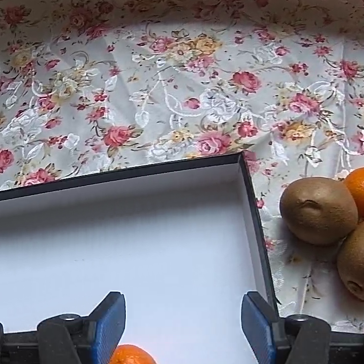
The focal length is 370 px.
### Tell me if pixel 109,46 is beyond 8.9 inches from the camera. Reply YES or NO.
YES

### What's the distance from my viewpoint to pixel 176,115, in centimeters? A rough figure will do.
30 centimeters

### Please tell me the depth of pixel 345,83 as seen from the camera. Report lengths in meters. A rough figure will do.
0.31 meters

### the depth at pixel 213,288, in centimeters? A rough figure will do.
24 centimeters

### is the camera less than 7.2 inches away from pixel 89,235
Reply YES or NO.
NO

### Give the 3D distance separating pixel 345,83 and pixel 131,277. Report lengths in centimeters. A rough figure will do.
25 centimeters

